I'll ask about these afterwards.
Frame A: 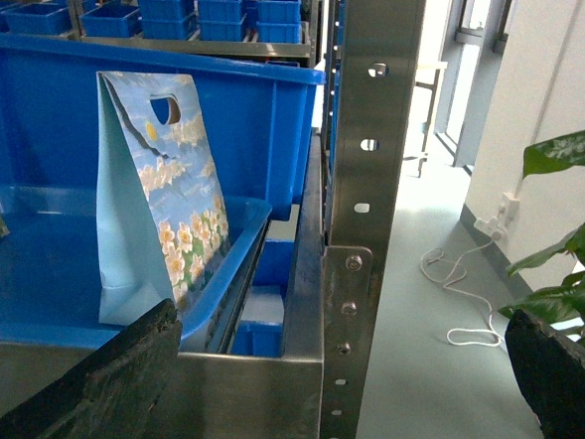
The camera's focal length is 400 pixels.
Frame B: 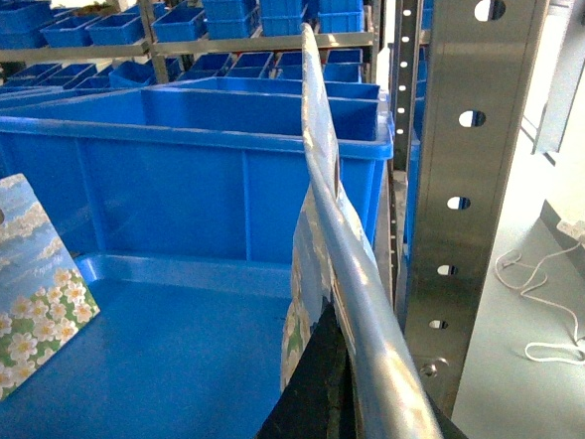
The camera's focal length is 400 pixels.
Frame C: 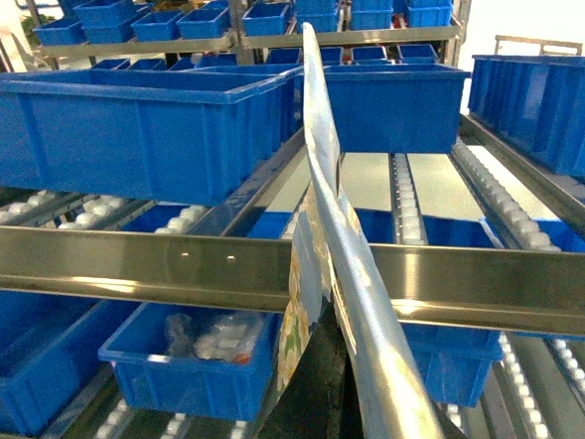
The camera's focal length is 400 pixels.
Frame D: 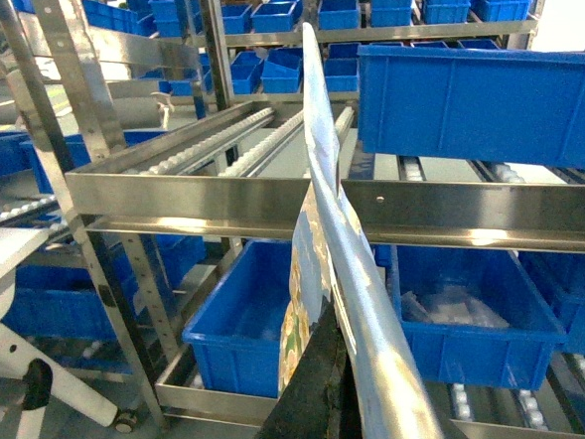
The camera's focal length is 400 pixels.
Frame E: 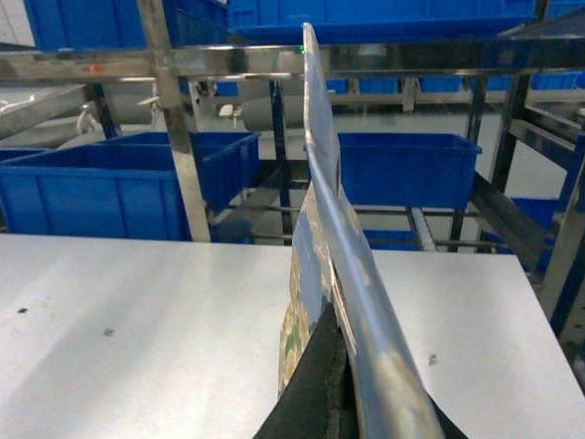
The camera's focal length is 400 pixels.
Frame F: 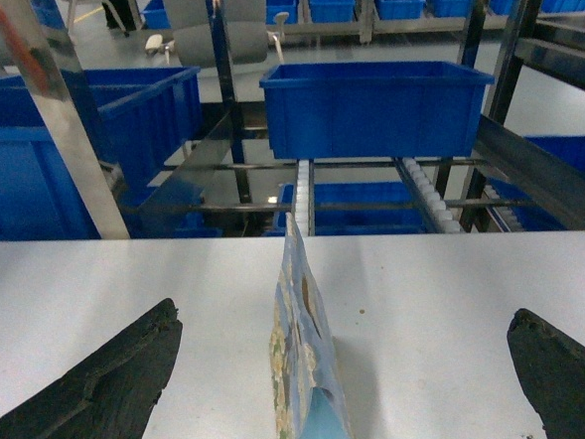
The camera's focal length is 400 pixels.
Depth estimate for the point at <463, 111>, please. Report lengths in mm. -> 791
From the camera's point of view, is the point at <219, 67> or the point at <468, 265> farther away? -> point at <219, 67>
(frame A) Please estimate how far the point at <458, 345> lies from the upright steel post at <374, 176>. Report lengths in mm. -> 1164
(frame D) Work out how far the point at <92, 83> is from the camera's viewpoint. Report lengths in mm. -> 698
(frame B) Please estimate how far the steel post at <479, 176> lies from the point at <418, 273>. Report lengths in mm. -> 73
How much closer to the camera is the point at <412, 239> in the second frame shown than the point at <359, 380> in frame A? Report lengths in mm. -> 111
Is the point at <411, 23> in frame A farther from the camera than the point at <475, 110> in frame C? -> no
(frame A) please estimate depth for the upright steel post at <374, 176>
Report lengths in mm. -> 271
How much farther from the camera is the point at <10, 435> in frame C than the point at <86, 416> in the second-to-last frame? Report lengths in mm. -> 421
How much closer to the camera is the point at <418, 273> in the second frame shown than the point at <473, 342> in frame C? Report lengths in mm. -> 551
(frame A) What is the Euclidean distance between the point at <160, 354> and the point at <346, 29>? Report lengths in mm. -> 222
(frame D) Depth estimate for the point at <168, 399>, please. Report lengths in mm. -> 955
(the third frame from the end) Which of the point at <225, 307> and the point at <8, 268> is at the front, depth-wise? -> point at <8, 268>
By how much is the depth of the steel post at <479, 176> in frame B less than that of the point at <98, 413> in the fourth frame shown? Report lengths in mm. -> 915
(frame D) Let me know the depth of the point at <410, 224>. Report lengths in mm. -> 565
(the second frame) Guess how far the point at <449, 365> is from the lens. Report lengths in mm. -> 282
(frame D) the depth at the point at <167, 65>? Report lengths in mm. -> 1127
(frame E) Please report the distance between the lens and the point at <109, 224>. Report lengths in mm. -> 865
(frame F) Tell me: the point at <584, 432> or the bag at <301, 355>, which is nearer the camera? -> point at <584, 432>
